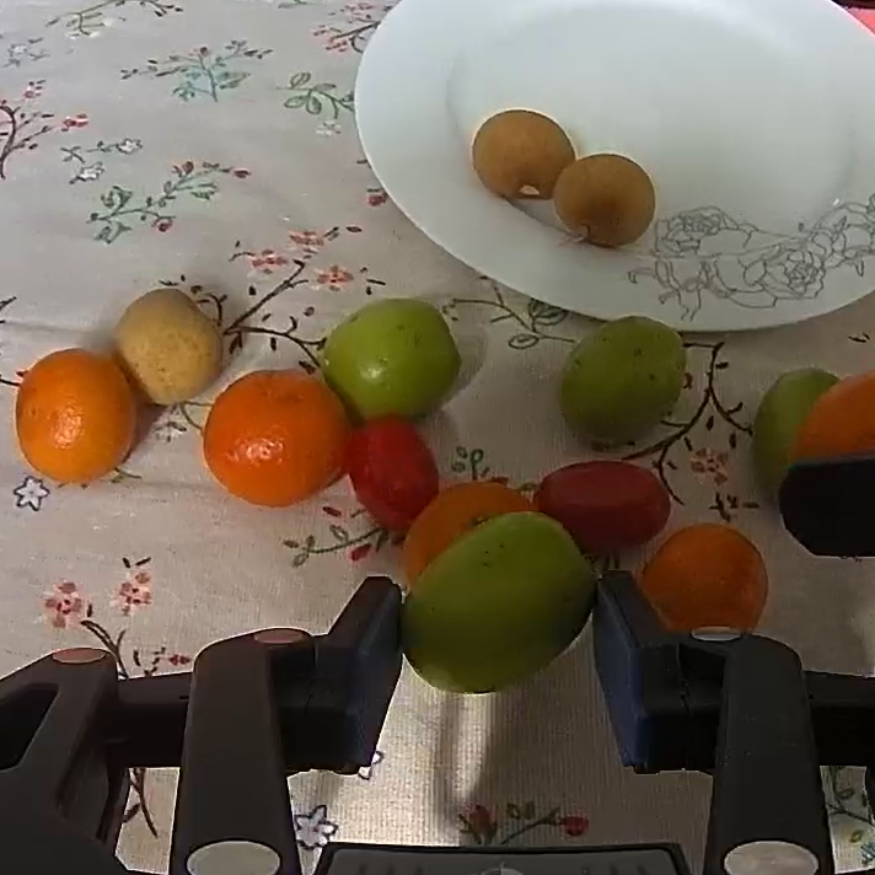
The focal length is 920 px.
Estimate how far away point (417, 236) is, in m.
0.273
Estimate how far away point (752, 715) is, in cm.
8.4
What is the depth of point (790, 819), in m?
0.066
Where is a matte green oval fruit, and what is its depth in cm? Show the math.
Location: (506, 594)
Edges: (451, 545), (539, 669)
Size in the image = √((539 − 451)² + (669 − 545)²) = 152 px
Actual size ≈ 2.4 cm
Depth = focal length × actual size ÷ size in the image = 920 × 2.4 ÷ 152 = 14.5 cm
